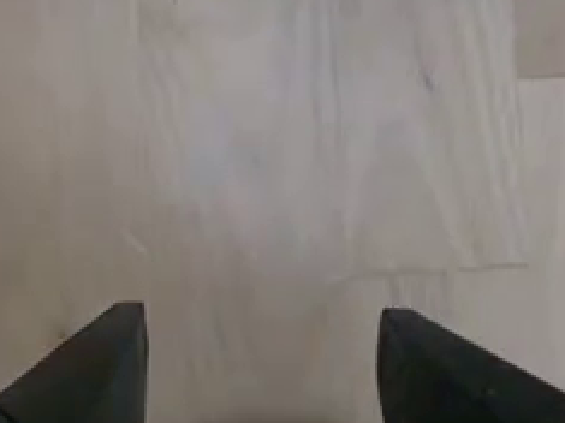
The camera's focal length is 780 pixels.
- the spot at pixel column 90, row 22 distance from lens (cm): 17.7
- distance from the spot at pixel column 75, row 135 to the spot at pixel column 46, row 195 (cm): 1.5
- depth at the spot at pixel column 46, row 135 (cm): 17.5
- distance between the spot at pixel column 46, row 135 and the spot at pixel column 429, row 140 (cm): 9.2
- the spot at pixel column 561, row 42 minus the spot at pixel column 46, row 195 depth (cm): 2.8
- the spot at pixel column 75, row 135 distance from lens (cm): 17.6
- the spot at pixel column 429, row 140 distance from viewpoint (cm): 19.6
